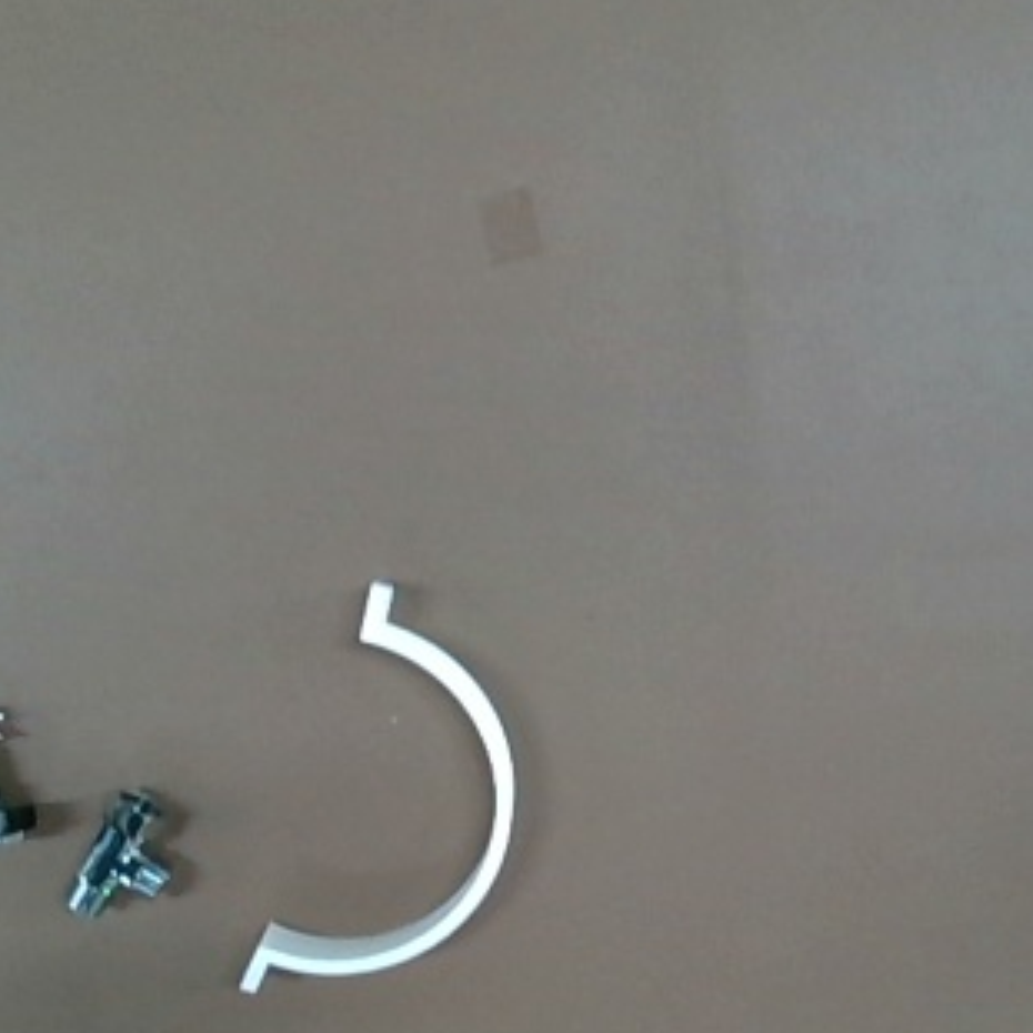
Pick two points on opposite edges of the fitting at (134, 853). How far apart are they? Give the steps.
True span ≈ 5.2 cm
Edges: (108, 907), (157, 809)
Span in pixels = sqrt((157 - 108)^2 + (907 - 809)^2) = 110 px
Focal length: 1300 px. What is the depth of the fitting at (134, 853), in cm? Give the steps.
Distance = focal length * true span / span in pixels = 1300 * 5.2 / 110 = 61.5 cm
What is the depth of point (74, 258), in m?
0.56
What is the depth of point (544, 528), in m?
0.57
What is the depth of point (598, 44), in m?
0.55
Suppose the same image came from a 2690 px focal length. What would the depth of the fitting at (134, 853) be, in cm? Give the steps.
Distance = focal length * true span / span in pixels = 2690 * 5.2 / 110 = 127.2 cm
